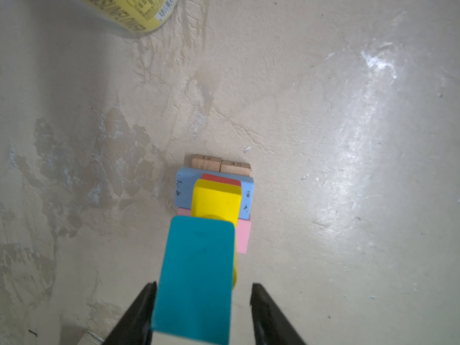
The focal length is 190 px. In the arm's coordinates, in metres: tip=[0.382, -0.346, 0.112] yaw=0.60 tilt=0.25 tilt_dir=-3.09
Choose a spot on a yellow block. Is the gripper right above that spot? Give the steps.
Yellow block: at (216, 197)
Where the gripper would land: (202, 278)
Error right in the picture ≈ 0.000 m
Error up in the picture ≈ 0.023 m
Picture right, in the arm's axes = (cos(yaw), sin(yaw)) = (cos(0.60), sin(0.60)) = (0.825, 0.565)
Picture up, in the arm's axes = (-sin(yaw), cos(yaw)) = (-0.565, 0.825)
Move = error right × picture right + error up × picture up = 0.000 × (0.825, 0.565) + 0.023 × (-0.565, 0.825) = (-0.013, 0.019) m
Target = tip + move = (0.382, -0.346) + (-0.013, 0.019) = (0.369, -0.327) m
Distance to move = √((-0.013)² + 0.019²) = 0.023 m
Lined up (within 0.02 m)? 0.023 ≥ 0.02, so no
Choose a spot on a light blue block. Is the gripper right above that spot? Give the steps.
Light blue block: at (191, 314)
Where the gripper would land: (202, 278)
Error right in the picture ≈ 0.000 m
Error up in the picture ≈ 0.006 m, ignoring height (the point only appears below the landing spot because of the viewpoint)
Picture right, in the arm's axes = (cos(yaw), sin(yaw)) = (cos(0.60), sin(0.60)) = (0.825, 0.565)
Picture up, in the arm's axes = (-sin(yaw), cos(yaw)) = (-0.565, 0.825)
Move = error right × picture right + error up × picture up = 0.000 × (0.825, 0.565) + 0.006 × (-0.565, 0.825) = (-0.003, 0.005) m
Target = tip + move = (0.382, -0.346) + (-0.003, 0.005) = (0.379, -0.341) m
Distance to move = √((-0.003)² + 0.005²) = 0.006 m
Lined up (within 0.02 m)? 0.006 < 0.02, so yes
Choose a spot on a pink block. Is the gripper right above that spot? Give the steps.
Pink block: at (244, 224)
Where the gripper would land: (202, 278)
Error right in the picture ≈ 0.019 m
Error up in the picture ≈ -0.011 m, ignoring height (the point only appears above the landing spot because of the viewpoint)
Picture right, in the arm's axes = (cos(yaw), sin(yaw)) = (cos(0.60), sin(0.60)) = (0.825, 0.565)
Picture up, in the arm's axes = (-sin(yaw), cos(yaw)) = (-0.565, 0.825)
Move = error right × picture right + error up × picture up = 0.019 × (0.825, 0.565) + (-0.011) × (-0.565, 0.825) = (0.022, 0.002) m
Target = tip + move = (0.382, -0.346) + (0.022, 0.002) = (0.404, -0.344) m
Distance to move = √(0.022² + 0.002²) = 0.022 m
Lined up (within 0.02 m)? 0.022 ≥ 0.02, so no
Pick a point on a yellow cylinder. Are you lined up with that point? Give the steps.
Yellow cylinder: at (141, 16)
Where the gripper would land: (202, 278)
Error right in the picture ≈ -0.058 m
Error up in the picture ≈ 0.127 m
Picture right, in the arm's axes = (cos(yaw), sin(yaw)) = (cos(0.60), sin(0.60)) = (0.825, 0.565)
Picture up, in the arm's axes = (-sin(yaw), cos(yaw)) = (-0.565, 0.825)
Move = error right × picture right + error up × picture up = -0.058 × (0.825, 0.565) + 0.127 × (-0.565, 0.825) = (-0.120, 0.072) m
Target = tip + move = (0.382, -0.346) + (-0.120, 0.072) = (0.262, -0.274) m
Distance to move = √((-0.120)² + 0.072²) = 0.140 m
Lined up (within 0.02 m)? 0.140 ≥ 0.02, so no
